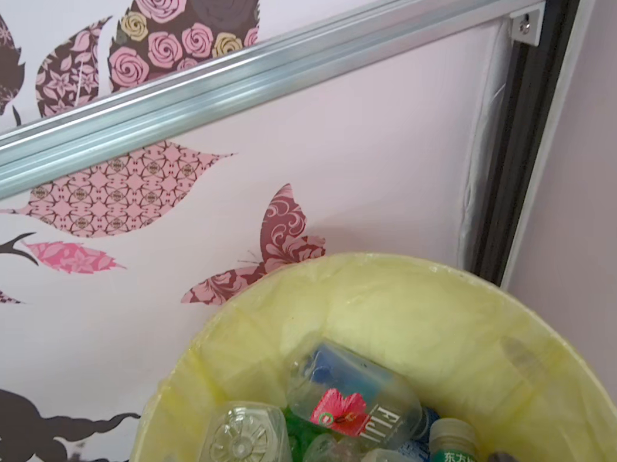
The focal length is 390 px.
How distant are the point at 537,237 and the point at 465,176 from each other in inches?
3.91

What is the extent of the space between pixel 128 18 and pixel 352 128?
0.201 meters

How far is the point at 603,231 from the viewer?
0.363m

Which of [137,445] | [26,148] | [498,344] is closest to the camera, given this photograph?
[137,445]

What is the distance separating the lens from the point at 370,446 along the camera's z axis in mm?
327

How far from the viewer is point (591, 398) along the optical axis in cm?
21.0

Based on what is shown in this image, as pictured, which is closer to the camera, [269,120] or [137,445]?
[137,445]

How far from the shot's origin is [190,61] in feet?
0.945

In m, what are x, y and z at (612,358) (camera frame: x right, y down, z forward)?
(0.296, 0.117, 0.395)

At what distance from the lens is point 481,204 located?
0.471 meters

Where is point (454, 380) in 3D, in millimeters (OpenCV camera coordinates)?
(123, 120, 337)

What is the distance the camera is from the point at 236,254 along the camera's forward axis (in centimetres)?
42.2

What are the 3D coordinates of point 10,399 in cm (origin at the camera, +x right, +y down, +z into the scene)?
(-34.1, 18.1, 42.5)

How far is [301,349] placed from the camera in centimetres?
34.9

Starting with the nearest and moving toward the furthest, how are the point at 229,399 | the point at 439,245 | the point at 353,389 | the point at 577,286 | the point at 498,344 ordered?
1. the point at 498,344
2. the point at 229,399
3. the point at 353,389
4. the point at 577,286
5. the point at 439,245

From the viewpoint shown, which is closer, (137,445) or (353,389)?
(137,445)

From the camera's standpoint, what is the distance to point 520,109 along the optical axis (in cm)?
37.5

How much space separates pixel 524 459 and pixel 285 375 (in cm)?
19.2

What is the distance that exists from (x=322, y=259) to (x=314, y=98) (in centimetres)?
13.3

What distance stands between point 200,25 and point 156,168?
0.375 ft

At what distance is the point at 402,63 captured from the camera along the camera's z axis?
1.160ft

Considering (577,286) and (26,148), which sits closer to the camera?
(26,148)

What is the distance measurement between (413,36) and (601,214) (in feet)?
0.742
